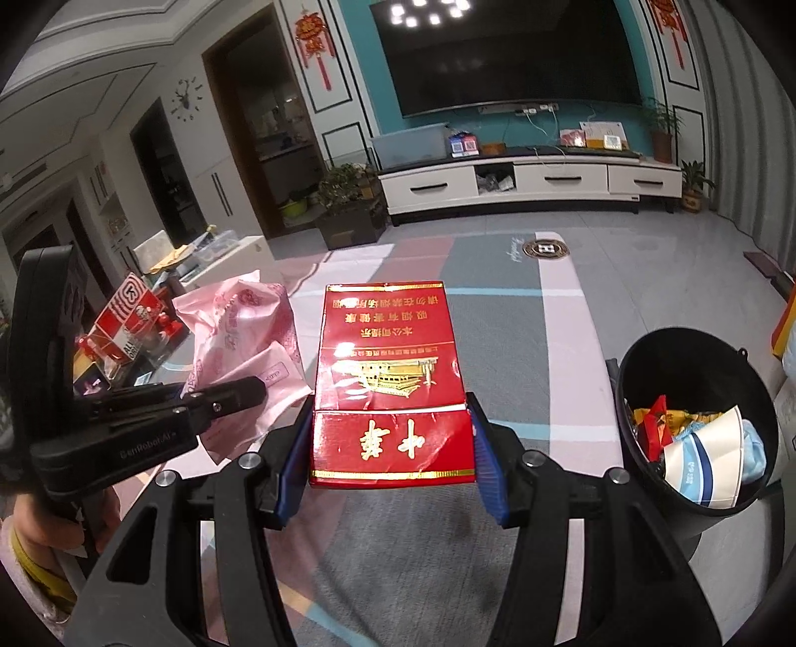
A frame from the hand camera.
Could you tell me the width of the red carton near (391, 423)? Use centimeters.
about 5.5 cm
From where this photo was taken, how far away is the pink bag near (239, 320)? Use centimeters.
about 18.1 cm
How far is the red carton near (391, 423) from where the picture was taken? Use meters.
about 0.102 m
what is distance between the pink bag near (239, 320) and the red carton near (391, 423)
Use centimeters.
about 13.3 cm
